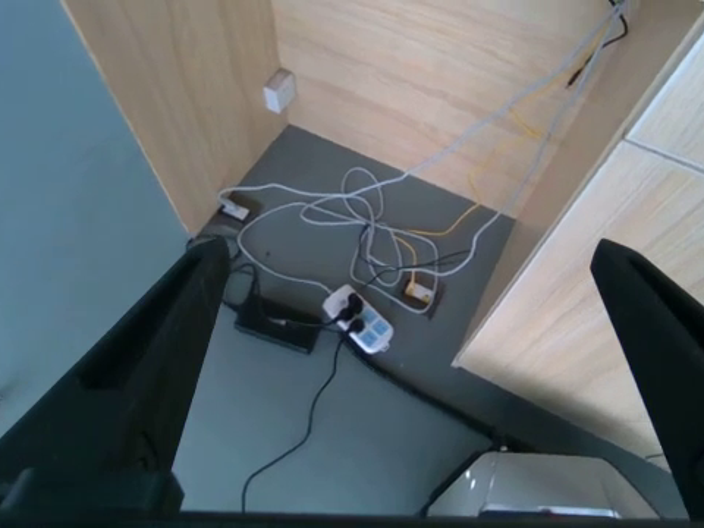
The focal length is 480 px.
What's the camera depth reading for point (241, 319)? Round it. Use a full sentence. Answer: Relative to the camera, point (241, 319) sits at a depth of 110 cm.
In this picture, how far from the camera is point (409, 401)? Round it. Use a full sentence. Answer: Point (409, 401) appears at a camera distance of 107 cm.
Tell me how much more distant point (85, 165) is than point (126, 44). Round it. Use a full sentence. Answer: From the camera, point (85, 165) is more distant than point (126, 44) by 47 cm.
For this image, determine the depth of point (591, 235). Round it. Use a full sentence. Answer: Point (591, 235) sits 56 cm from the camera.
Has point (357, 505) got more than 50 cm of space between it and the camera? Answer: Yes
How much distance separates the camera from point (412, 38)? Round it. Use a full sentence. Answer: The range from the camera to point (412, 38) is 100 cm.
